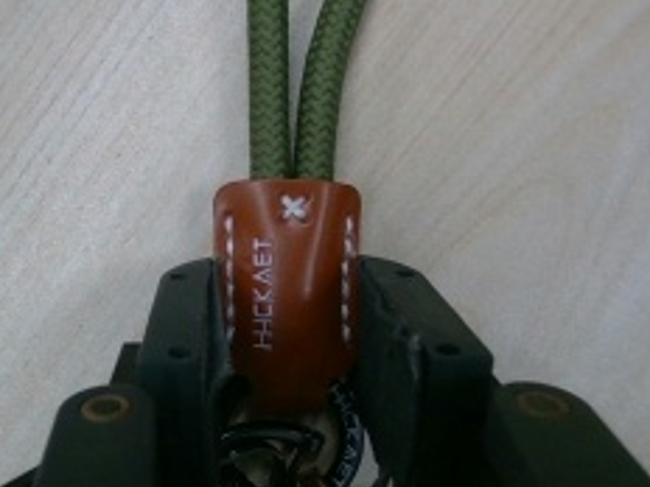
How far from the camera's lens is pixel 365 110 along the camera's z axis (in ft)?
0.375

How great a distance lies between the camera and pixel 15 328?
0.344 ft

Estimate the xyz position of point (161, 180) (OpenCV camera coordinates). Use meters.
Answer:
(-0.030, -0.012, 0.109)

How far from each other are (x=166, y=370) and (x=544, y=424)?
42 mm

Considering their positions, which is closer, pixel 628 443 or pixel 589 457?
pixel 589 457

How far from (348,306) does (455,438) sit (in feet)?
0.079

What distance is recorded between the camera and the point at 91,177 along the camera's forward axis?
10.7cm

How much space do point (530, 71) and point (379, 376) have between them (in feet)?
0.222

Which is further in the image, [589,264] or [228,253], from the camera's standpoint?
[589,264]

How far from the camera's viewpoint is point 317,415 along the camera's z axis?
94mm

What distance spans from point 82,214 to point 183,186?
0.76 inches

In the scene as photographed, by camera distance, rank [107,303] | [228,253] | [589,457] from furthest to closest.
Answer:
[107,303] → [228,253] → [589,457]

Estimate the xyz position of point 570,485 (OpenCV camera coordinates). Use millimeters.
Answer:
(23, 23, 60)

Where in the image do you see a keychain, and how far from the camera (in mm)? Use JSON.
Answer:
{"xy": [284, 298], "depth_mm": 86}

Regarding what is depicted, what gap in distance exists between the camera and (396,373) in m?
0.078

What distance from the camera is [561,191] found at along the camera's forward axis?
0.119 m

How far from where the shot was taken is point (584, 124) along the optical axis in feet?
0.393

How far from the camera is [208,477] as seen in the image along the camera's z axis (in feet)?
0.238
